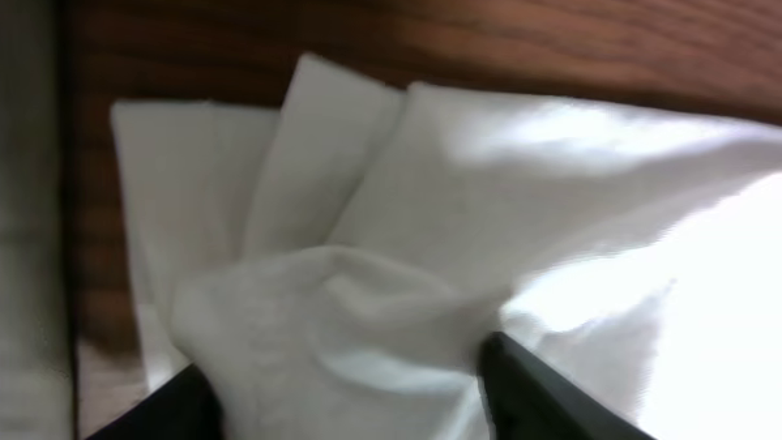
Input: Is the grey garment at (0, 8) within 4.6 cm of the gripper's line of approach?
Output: No.
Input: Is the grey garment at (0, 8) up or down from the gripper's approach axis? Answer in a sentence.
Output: Move the gripper up.
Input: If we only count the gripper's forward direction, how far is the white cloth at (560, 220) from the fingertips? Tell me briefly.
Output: 3.6 cm forward.
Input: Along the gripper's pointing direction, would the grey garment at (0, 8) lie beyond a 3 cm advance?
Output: No.
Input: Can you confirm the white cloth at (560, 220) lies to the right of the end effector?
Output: Yes.
